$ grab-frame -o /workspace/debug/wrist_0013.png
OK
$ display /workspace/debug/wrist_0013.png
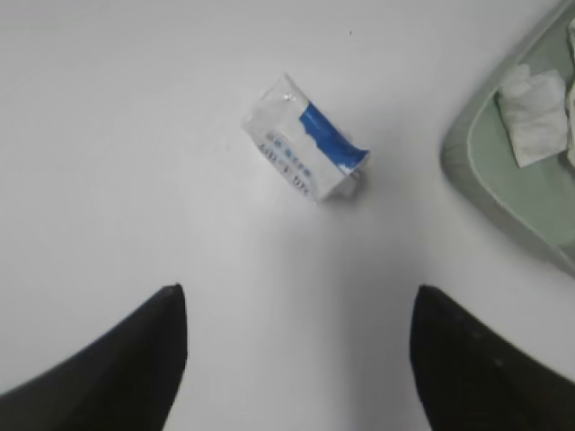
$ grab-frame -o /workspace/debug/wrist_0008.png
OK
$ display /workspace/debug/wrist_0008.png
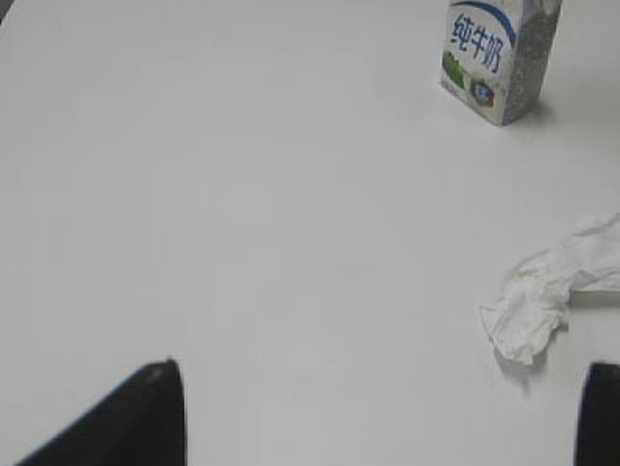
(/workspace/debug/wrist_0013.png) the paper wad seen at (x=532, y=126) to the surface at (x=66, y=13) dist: 35.9 cm
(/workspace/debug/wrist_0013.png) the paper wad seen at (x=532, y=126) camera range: 30.7 cm
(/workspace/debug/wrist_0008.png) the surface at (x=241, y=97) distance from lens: 56.0 cm
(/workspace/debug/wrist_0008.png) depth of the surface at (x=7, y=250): 47.4 cm
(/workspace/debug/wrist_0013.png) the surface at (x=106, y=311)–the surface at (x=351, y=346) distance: 19.4 cm
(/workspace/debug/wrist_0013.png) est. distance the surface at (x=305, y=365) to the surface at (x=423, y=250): 12.6 cm
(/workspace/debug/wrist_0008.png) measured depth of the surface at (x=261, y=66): 58.4 cm
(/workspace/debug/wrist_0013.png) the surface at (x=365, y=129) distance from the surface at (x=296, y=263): 11.6 cm
